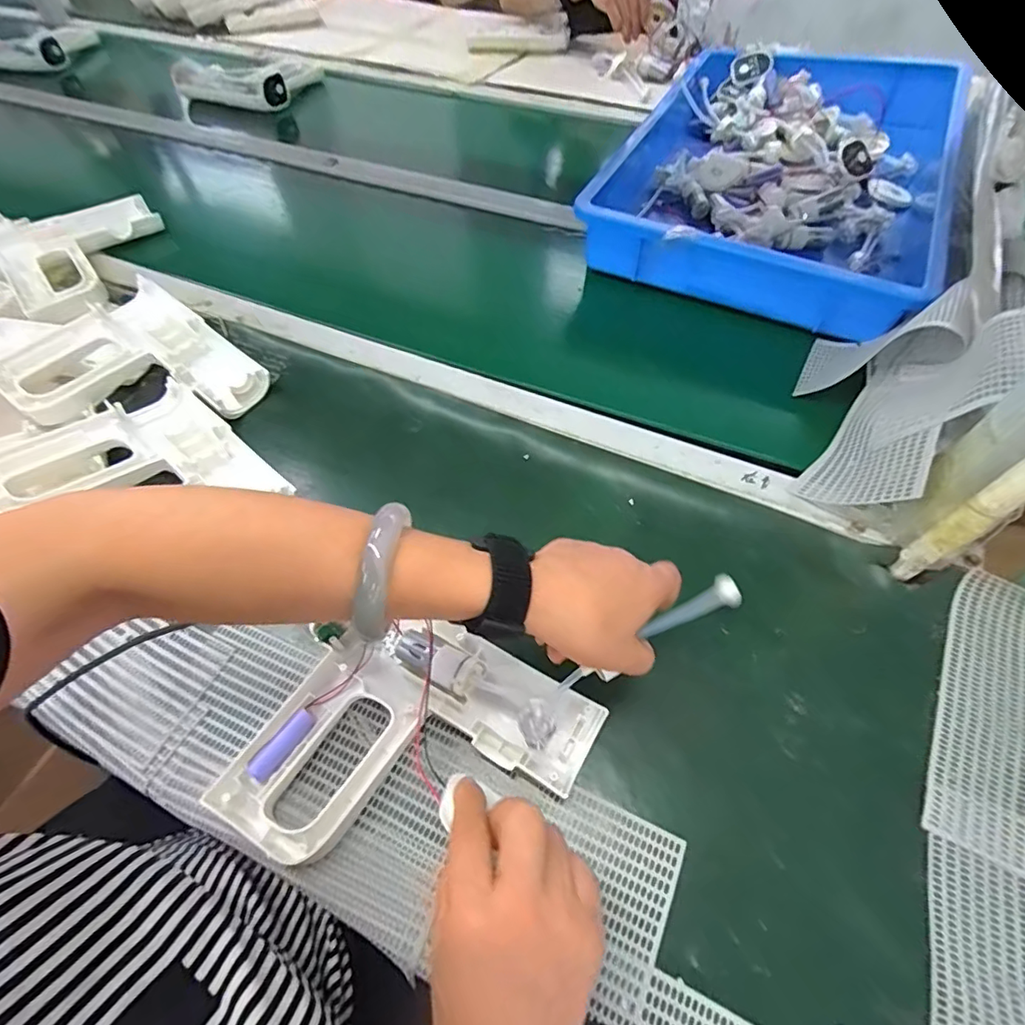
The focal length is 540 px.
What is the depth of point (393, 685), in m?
0.360
